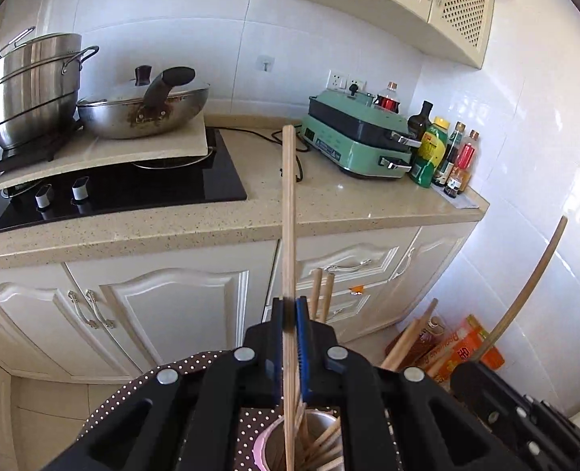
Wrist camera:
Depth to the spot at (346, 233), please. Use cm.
About 50cm.

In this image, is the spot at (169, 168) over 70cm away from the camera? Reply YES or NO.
NO

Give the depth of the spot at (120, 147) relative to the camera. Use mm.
Close to 369mm.

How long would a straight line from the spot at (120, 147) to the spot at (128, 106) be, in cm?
Around 9cm, point to point.

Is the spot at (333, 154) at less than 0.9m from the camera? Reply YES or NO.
YES

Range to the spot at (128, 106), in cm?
Approximately 32cm.

